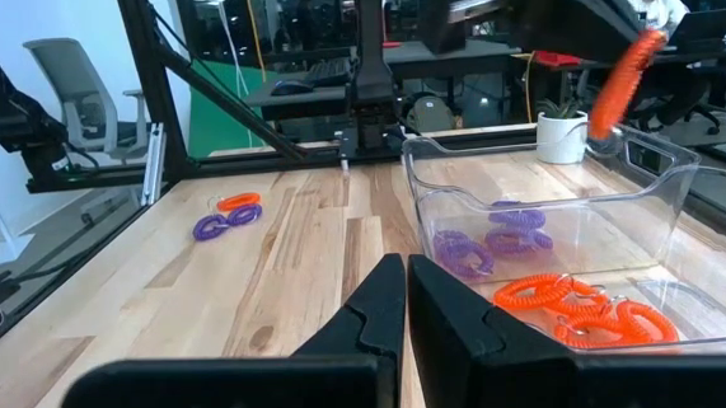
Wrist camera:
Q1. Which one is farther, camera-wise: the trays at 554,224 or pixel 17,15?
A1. Pixel 17,15.

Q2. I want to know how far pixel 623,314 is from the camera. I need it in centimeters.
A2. ~32cm.

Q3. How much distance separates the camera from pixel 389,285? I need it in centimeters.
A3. ~8cm.

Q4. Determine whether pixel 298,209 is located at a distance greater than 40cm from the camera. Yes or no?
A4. Yes.

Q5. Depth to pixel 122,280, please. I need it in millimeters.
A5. ~456mm.

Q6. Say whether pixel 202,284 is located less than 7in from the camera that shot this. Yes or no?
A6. No.

